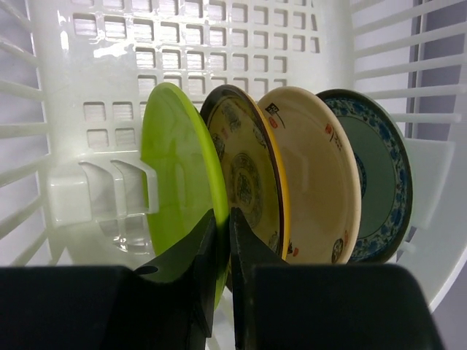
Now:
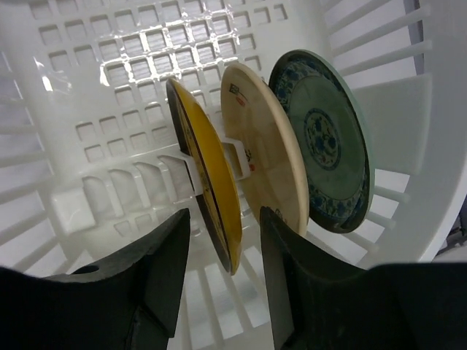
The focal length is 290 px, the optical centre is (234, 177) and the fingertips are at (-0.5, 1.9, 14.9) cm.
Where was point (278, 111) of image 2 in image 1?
[347, 141]
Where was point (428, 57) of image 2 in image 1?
[455, 129]
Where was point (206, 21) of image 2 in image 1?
[247, 31]
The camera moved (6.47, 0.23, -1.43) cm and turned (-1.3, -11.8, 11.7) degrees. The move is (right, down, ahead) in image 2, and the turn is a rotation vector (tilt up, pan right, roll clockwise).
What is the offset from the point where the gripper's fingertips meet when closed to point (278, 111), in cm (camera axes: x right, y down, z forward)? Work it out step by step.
Match in image 1: (347, 141)
Lens distortion: small
Without the rotation = (347, 141) rotated by (1.3, 11.8, -11.7) degrees = (411, 99)
Shift in x = 411 - 278 = 133 px
Pixels from centre = 411 - 234 = 177 px
Depth = (focal length * move right - pixels from centre * move ahead) / shift = (290 * 6.47 - 177 * (-1.43)) / 133 = (1876.3 - (-253.11)) / 133 = 2129.41 / 133 = 16.0 cm
Right of the camera = (x - centre x) * depth / focal length = (278 - 234) * 16.0 / 290 = 2.4 cm
Down from the camera = (y - centre y) * depth / focal length = (111 - 177) * 16.0 / 290 = -3.6 cm
Offset = (right, down, depth) - fingertips = (2.4, -3.6, 16.0) - (-0.5, 1.9, 14.9) = (2.9, -5.5, 1.1) cm
Would the fingertips close on that exact spot? no
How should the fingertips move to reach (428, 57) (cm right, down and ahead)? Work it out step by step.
Match in image 1: (455, 129)
Lens distortion: small
Without the rotation = (455, 129) rotated by (1.3, 11.8, -11.7) degrees = (551, 51)
Shift in x = 551 - 428 = 123 px
Pixels from centre = 551 - 234 = 317 px
Depth = (focal length * move right - pixels from centre * move ahead) / shift = (290 * 6.47 - 317 * (-1.43)) / 123 = (1876.3 - (-453.31)) / 123 = 2329.61 / 123 = 18.9 cm
Right of the camera ~ 12.8 cm
Down from the camera ~ -7.9 cm
Offset = (right, down, depth) - fingertips = (12.8, -7.9, 18.9) - (-0.5, 1.9, 14.9) = (13.3, -9.8, 4.0) cm
Would the fingertips close on that exact spot? no
